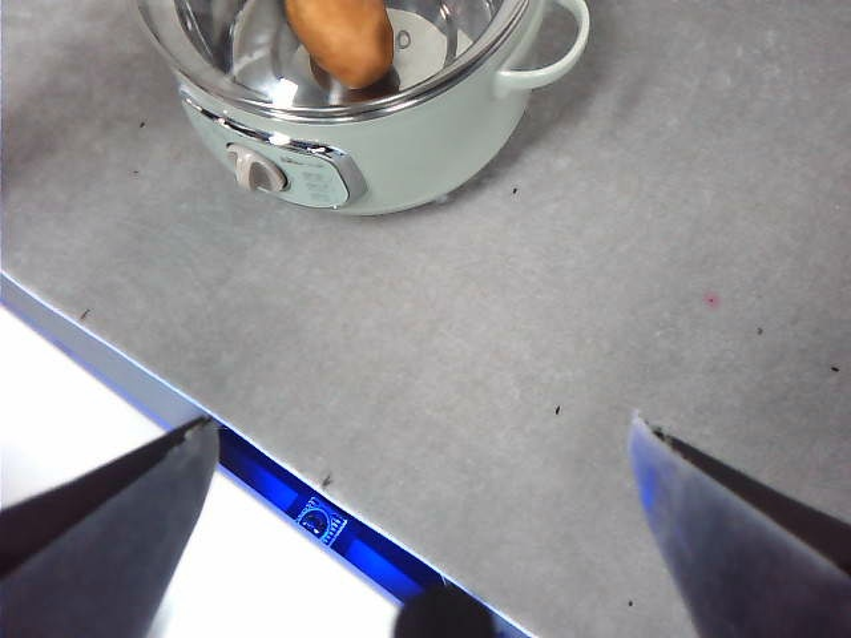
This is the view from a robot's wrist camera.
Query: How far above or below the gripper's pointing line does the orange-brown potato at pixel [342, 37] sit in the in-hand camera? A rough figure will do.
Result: The vertical component of the orange-brown potato at pixel [342, 37]'s offset from the gripper axis, in the wrist image, is 4 in up.
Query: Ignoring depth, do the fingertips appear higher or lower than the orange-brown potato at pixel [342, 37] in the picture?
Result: In the picture, the fingertips appear lower than the orange-brown potato at pixel [342, 37].
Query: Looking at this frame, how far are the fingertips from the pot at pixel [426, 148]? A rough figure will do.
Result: From the end effector fingertips to the pot at pixel [426, 148] it is 10 in.
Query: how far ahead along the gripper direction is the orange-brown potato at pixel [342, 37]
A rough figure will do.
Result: Projected onto the approach axis, the distance from the fingertips to the orange-brown potato at pixel [342, 37] comes to 12 in.
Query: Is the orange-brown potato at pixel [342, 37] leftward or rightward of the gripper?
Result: The side of the gripper that the orange-brown potato at pixel [342, 37] is on is the left.
